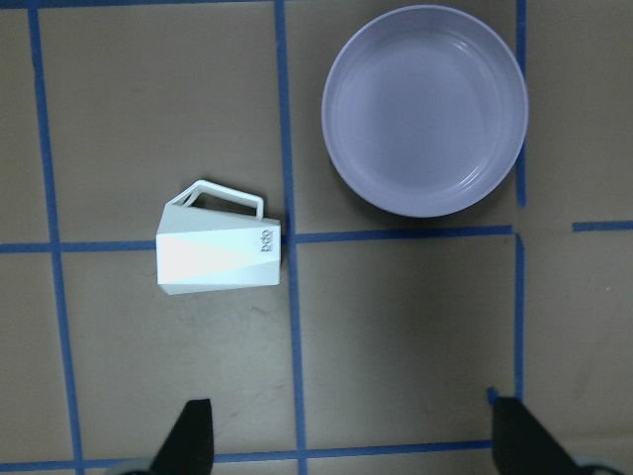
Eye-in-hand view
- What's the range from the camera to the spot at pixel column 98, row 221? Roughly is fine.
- Approximately 0.46 metres.
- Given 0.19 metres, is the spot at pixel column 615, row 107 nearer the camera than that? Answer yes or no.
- No.
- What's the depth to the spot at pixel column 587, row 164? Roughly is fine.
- Approximately 0.47 metres.
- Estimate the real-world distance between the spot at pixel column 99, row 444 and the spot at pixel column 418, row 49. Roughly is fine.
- Approximately 0.53 metres.
